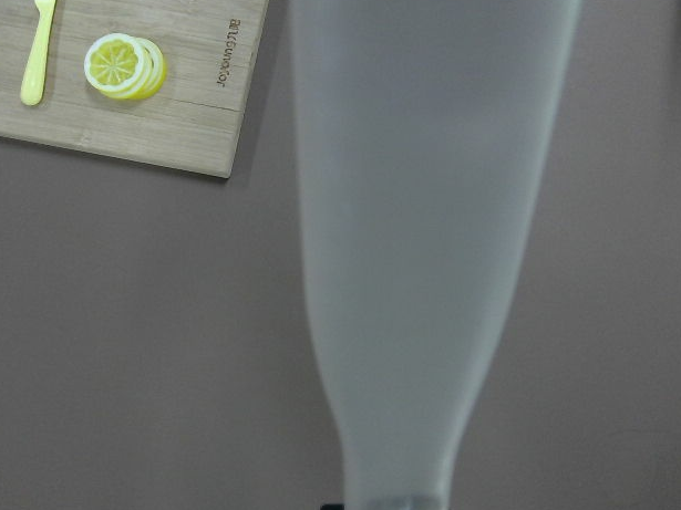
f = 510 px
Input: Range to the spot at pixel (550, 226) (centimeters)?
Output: 49.2 centimeters
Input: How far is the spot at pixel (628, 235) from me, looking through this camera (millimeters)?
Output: 489 millimeters
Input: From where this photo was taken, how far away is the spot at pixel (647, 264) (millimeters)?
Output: 485 millimeters
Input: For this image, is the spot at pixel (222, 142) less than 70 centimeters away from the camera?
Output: Yes
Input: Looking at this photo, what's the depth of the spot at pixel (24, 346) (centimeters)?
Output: 49.6 centimeters
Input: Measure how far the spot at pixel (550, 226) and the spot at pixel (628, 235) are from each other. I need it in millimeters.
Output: 74 millimeters
